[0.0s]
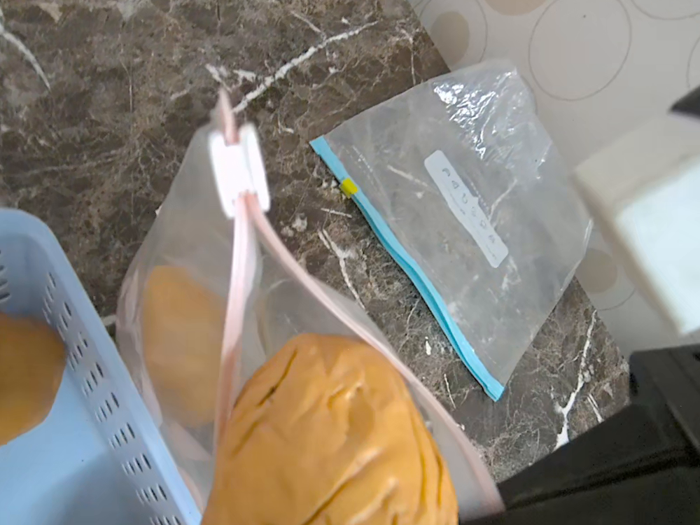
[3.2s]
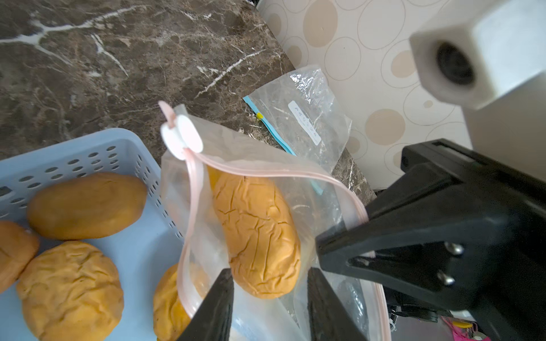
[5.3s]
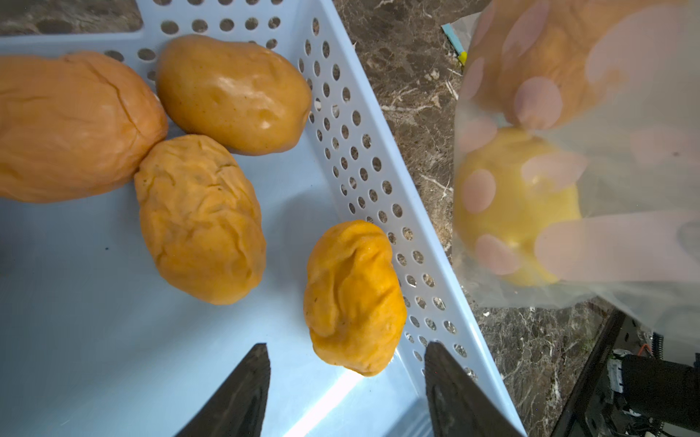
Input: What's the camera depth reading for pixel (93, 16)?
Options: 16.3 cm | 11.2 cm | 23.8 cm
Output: 16.3 cm
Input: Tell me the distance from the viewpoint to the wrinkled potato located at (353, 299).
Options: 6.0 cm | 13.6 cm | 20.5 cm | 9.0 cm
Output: 13.6 cm
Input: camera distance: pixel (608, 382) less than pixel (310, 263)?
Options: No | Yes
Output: No
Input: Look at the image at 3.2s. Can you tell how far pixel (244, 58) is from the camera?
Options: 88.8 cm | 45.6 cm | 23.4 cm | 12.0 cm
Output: 45.6 cm
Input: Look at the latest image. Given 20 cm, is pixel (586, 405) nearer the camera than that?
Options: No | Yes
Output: No
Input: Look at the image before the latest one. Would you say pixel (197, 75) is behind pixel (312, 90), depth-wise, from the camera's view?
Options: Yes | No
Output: No
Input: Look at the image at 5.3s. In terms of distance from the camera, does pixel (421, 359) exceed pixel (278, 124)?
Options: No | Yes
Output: Yes
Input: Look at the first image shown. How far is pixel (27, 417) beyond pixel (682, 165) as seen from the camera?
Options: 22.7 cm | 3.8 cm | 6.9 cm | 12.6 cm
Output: 12.6 cm
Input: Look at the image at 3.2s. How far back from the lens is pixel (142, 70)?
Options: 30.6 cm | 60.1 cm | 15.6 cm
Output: 30.6 cm
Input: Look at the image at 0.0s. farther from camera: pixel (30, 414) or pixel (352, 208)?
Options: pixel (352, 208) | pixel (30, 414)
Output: pixel (352, 208)
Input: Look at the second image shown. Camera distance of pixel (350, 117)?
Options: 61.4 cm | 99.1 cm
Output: 61.4 cm
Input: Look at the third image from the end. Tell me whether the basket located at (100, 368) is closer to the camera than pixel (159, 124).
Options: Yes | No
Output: Yes
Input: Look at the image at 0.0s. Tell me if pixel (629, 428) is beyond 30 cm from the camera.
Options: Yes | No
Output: No
